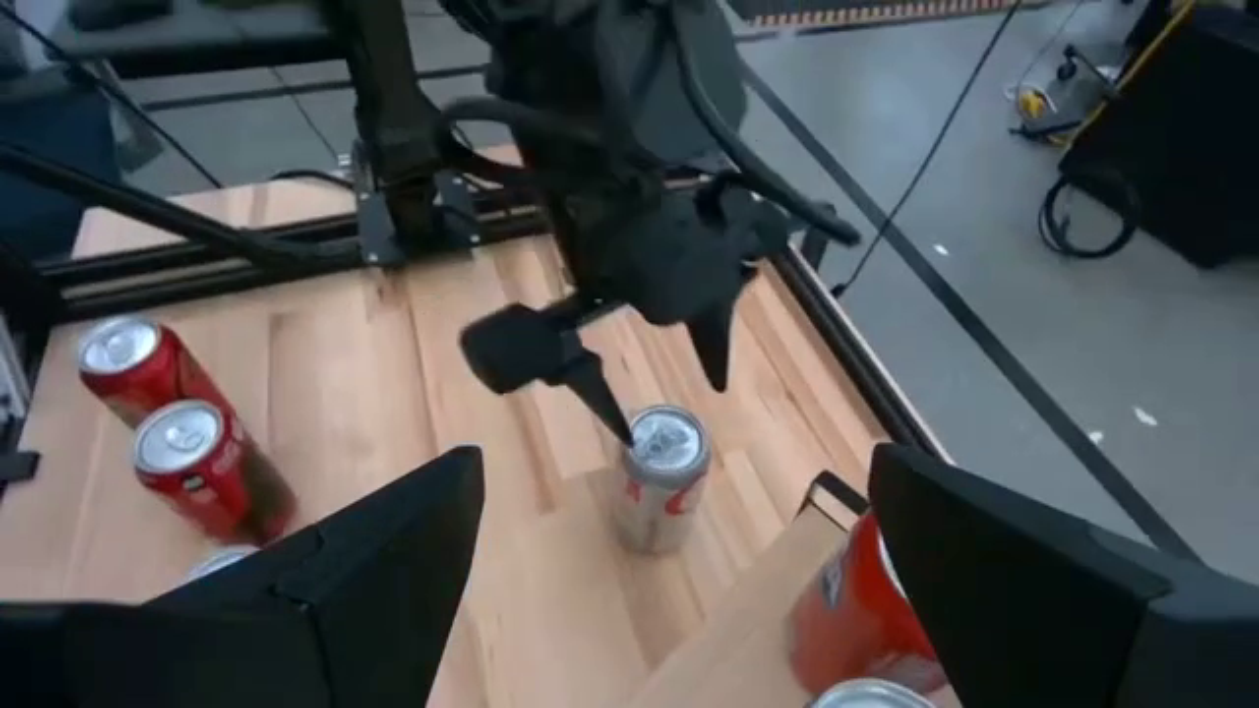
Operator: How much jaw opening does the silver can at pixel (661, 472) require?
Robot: Something like 5.7 centimetres.
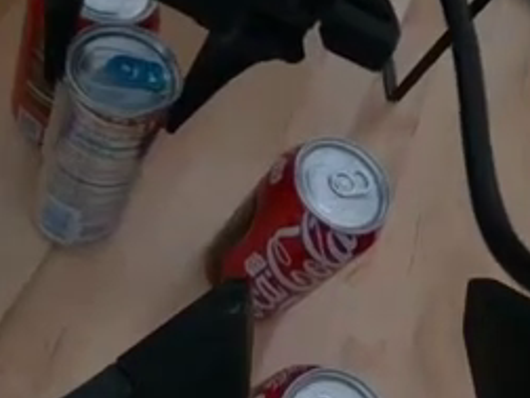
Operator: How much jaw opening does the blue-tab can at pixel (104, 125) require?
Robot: Something like 4.5 centimetres.
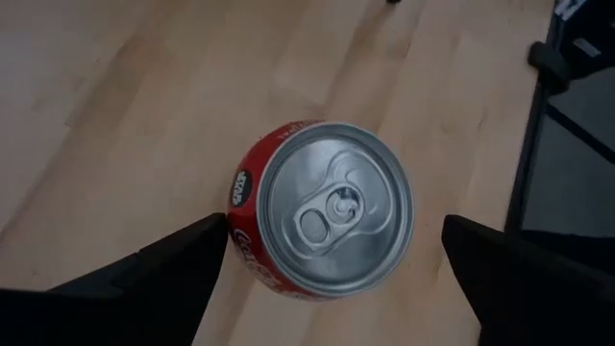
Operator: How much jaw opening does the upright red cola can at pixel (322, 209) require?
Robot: Something like 6.3 centimetres.
